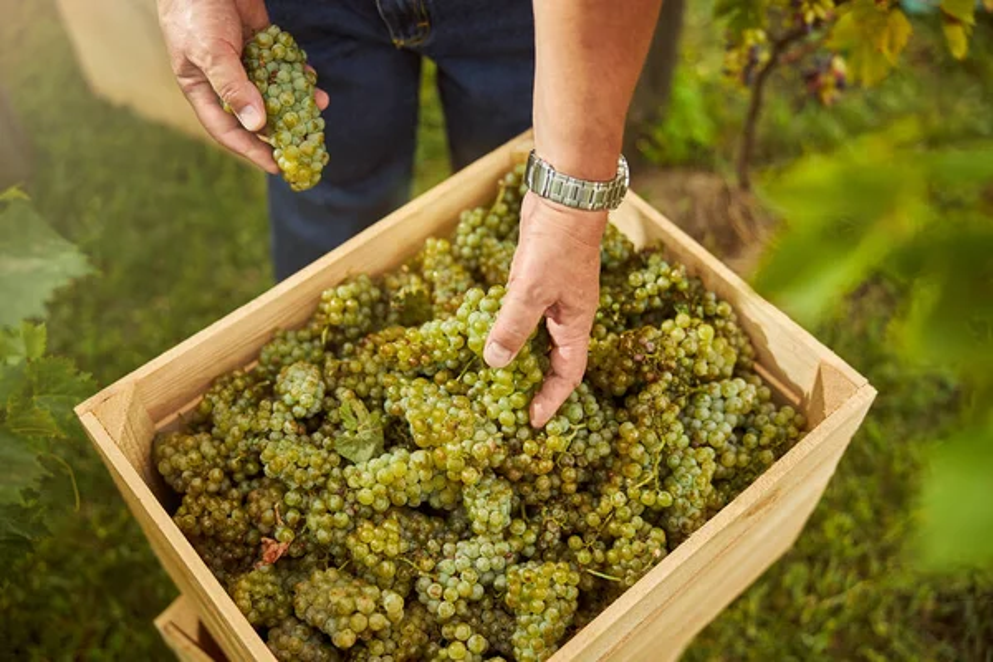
### Along its longest axis, how long is the bunch of grapes at pixel column 288, row 106 (millimeters)?
120 mm

### From the image, estimate how long the wristwatch really is. (in millimeters)
70 mm

### So how far away from us is the wristwatch in this picture (millimeters)?
978 mm

